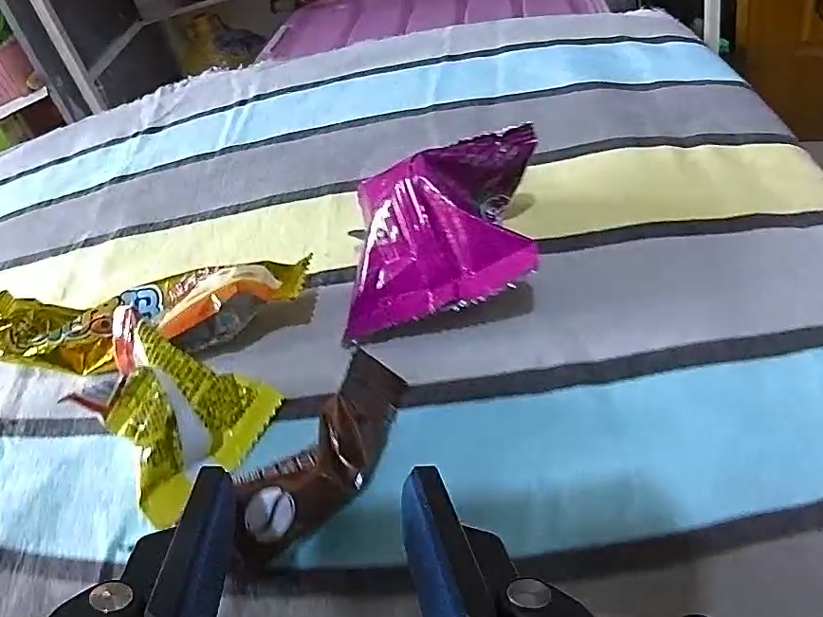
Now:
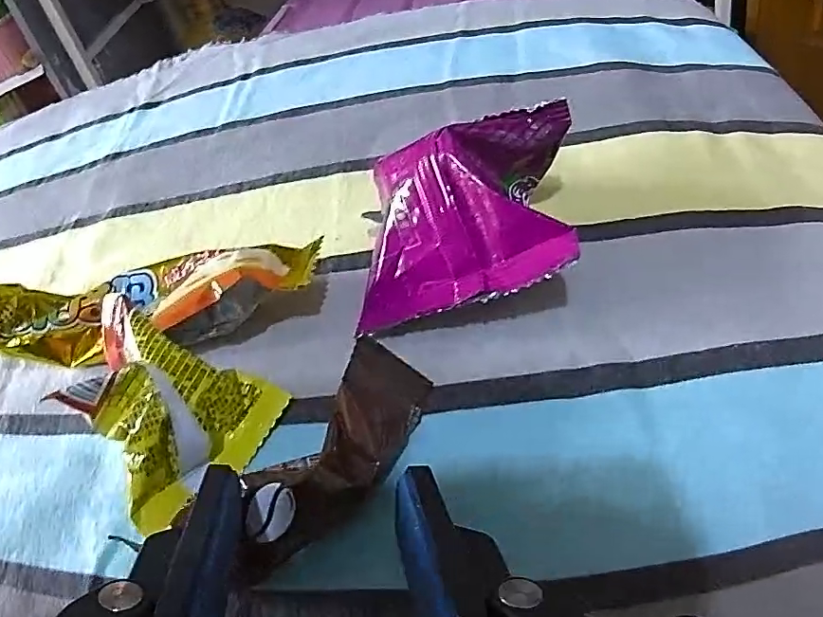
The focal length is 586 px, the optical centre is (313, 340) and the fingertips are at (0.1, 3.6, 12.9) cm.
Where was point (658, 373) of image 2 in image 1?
[618, 371]
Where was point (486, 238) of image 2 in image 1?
[457, 252]
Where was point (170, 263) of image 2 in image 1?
[173, 278]
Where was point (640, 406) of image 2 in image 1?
[602, 401]
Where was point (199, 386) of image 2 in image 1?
[201, 387]
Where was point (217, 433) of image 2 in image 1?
[217, 430]
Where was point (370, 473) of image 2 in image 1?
[359, 469]
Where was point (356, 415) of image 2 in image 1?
[345, 418]
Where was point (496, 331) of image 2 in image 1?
[468, 336]
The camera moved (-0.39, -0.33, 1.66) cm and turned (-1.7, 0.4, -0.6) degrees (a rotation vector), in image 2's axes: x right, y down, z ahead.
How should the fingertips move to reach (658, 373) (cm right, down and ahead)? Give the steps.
Same point in image 1: (618, 371)
Lens distortion: too large to triangulate
Depth by eye ≈ 12.5 cm
Right of the camera ≈ 8.4 cm
Down from the camera ≈ 0.8 cm
From the fingertips = (right, down, depth) − fingertips = (8.4, 0.8, 12.5) − (0.1, 3.6, 12.9) = (8.3, -2.8, -0.4) cm
If I closed now, would that point be between the fingertips? no
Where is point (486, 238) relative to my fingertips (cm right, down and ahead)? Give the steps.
Same point in image 1: (457, 252)
Lens distortion: too large to triangulate
Depth by eye ≈ 13.9 cm
Right of the camera ≈ 4.3 cm
Down from the camera ≈ -2.5 cm
From the fingertips = (right, down, depth) − fingertips = (4.3, -2.5, 13.9) − (0.1, 3.6, 12.9) = (4.2, -6.1, 1.0) cm
If I closed now, would that point be between the fingertips? no
